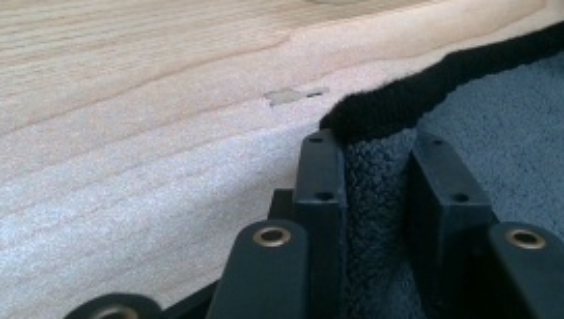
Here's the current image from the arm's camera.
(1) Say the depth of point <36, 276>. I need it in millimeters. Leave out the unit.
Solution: 92
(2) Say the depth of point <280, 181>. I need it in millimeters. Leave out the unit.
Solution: 114
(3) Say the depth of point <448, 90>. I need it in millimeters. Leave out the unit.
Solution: 129
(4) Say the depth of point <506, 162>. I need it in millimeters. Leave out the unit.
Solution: 120
